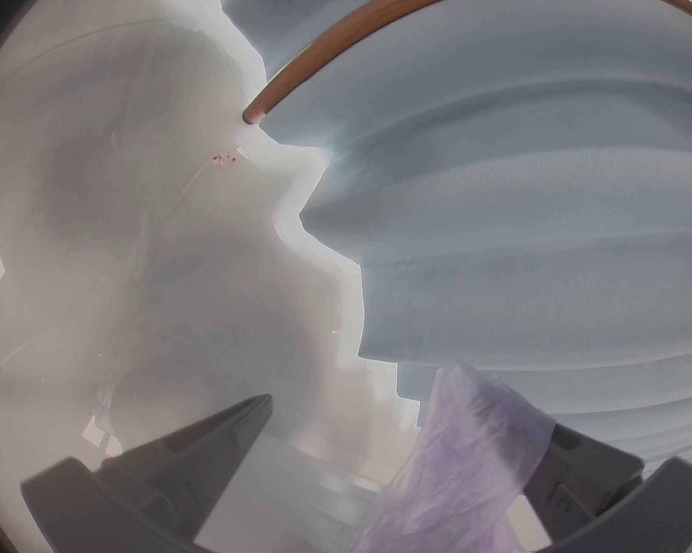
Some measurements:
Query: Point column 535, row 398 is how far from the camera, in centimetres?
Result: 24.4 cm.
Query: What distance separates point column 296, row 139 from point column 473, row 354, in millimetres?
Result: 360 mm.
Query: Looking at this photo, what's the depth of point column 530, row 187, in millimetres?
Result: 140 mm.
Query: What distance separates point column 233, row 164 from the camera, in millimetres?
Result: 242 mm.
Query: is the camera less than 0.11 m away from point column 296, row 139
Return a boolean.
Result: False
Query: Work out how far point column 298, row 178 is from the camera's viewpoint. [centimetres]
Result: 32.4 cm.
